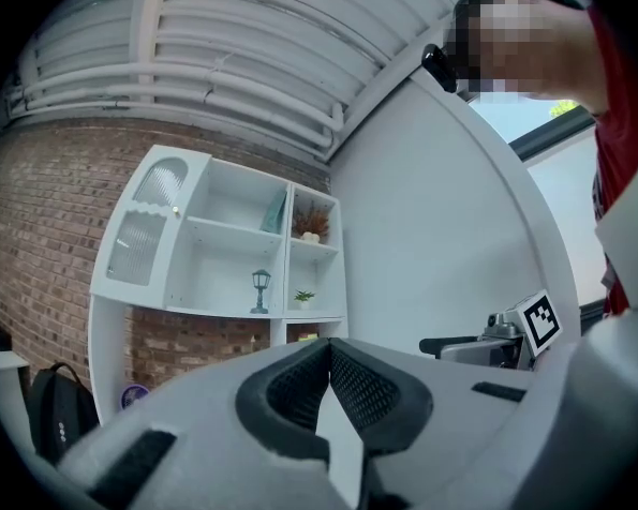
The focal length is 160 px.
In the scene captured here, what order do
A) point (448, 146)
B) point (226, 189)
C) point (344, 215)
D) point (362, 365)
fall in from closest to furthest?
point (362, 365), point (448, 146), point (226, 189), point (344, 215)

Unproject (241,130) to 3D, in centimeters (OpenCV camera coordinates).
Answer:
(-64.6, -102.9, 108.3)

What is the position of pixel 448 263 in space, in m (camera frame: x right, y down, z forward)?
(0.504, 0.029, 0.522)

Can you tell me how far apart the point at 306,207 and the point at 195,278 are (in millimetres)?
686

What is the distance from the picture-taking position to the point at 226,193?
815mm

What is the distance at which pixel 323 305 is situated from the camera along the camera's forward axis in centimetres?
85.1

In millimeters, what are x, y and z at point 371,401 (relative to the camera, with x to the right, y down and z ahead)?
(24, 70, 59)

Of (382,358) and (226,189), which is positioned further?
(226,189)

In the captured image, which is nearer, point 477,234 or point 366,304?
point 477,234

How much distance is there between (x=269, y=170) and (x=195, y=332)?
1.177 metres

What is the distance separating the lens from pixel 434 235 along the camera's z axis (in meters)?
0.592

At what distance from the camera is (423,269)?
0.615 metres

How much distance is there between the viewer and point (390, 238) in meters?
0.798

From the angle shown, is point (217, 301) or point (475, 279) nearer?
point (475, 279)

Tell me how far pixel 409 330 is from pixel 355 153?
1.338 metres

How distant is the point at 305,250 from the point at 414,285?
0.537 metres

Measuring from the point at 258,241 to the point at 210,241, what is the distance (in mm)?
236

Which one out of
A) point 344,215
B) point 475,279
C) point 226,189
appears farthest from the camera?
point 344,215

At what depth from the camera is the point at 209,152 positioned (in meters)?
0.942

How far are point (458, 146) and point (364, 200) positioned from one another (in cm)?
63.3

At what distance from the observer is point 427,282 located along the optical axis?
0.587 meters

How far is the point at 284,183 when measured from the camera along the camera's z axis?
30.99 inches

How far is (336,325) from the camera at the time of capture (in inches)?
28.35
